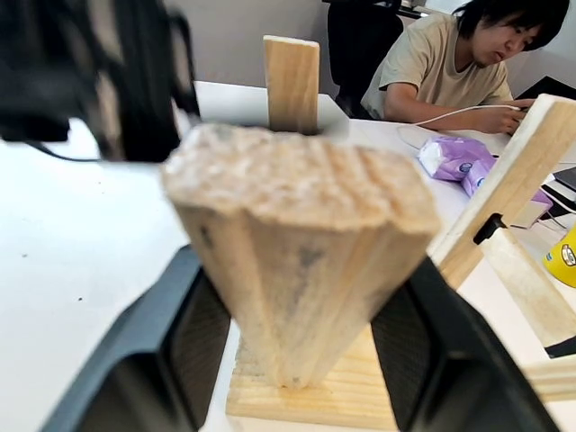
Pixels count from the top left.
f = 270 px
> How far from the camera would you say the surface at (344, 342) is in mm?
I'd say 87 mm.
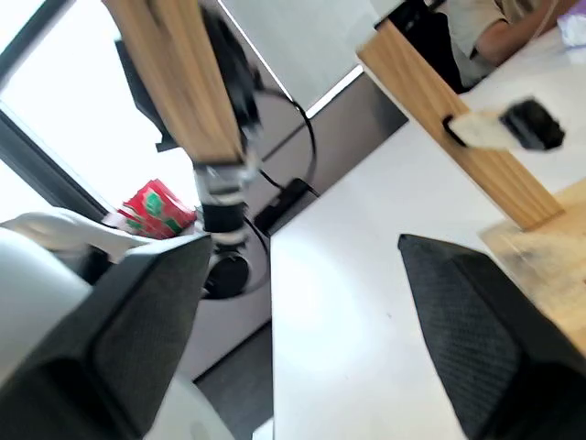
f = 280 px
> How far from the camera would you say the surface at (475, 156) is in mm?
I'd say 256 mm.
